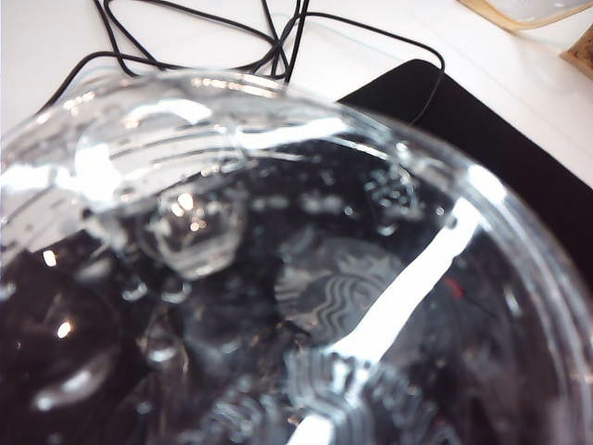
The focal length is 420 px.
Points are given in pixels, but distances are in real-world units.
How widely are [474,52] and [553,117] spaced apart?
0.084 m

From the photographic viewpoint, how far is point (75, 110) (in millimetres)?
222

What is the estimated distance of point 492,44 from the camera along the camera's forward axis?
0.372m

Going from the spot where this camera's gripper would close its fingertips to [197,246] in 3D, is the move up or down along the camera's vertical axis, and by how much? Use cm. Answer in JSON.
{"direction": "up", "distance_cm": 2.8}

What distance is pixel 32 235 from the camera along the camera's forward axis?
18.2 centimetres

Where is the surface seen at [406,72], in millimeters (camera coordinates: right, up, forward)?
(74, 109, 306)

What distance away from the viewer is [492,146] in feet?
0.938

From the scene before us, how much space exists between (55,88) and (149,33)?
7.2 centimetres

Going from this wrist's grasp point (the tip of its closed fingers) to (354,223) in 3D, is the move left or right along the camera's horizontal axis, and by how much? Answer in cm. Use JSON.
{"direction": "right", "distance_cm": 3.4}

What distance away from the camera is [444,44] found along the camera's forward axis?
35.0 cm

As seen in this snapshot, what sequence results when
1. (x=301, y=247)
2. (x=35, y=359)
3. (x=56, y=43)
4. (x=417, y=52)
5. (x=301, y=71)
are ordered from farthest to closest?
(x=417, y=52)
(x=301, y=71)
(x=56, y=43)
(x=301, y=247)
(x=35, y=359)

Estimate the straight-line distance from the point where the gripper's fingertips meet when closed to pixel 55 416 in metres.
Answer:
0.093

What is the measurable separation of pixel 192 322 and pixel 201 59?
172 millimetres

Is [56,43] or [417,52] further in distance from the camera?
[417,52]

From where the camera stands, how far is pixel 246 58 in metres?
0.276

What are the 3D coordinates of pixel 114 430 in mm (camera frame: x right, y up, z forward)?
(-35, -38, 78)

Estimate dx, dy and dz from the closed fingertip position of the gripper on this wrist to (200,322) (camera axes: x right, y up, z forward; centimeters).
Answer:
(-3.3, -0.2, 7.5)

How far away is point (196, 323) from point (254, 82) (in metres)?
0.159

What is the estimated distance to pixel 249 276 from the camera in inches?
7.26

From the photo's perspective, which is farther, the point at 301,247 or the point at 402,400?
the point at 301,247

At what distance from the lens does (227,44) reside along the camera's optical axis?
0.279 metres

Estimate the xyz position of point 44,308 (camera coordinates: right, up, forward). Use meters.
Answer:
(-0.100, -0.033, 0.163)

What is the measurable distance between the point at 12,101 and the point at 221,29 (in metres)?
0.137

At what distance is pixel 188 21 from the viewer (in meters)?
0.282

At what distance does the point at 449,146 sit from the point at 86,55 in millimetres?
225

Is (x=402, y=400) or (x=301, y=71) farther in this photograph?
(x=301, y=71)

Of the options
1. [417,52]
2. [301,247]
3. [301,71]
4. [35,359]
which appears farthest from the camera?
[417,52]
